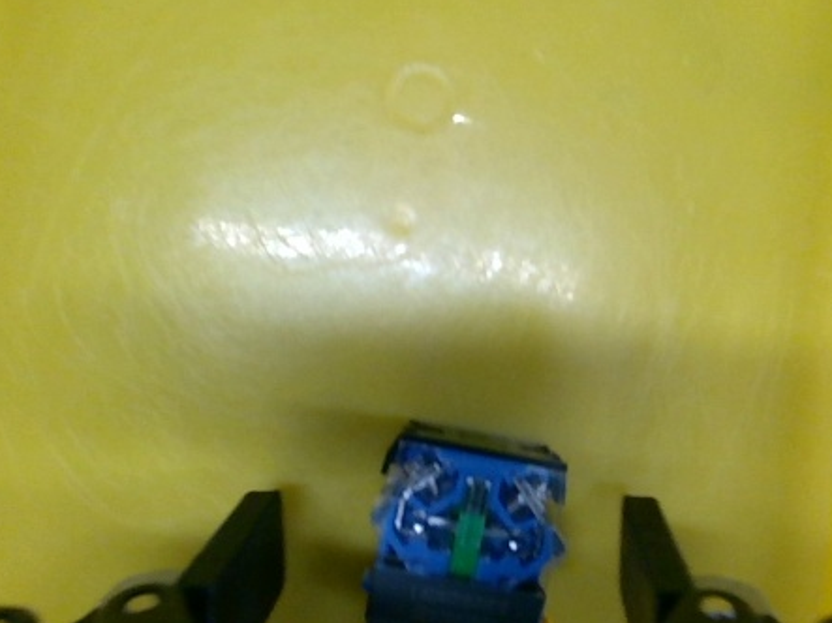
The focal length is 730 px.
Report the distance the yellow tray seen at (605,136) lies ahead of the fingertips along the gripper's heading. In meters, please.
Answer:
0.017 meters
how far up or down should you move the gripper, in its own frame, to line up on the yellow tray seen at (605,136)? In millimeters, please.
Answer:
88 millimeters up
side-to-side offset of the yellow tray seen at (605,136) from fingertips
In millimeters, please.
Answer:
35 millimeters to the right
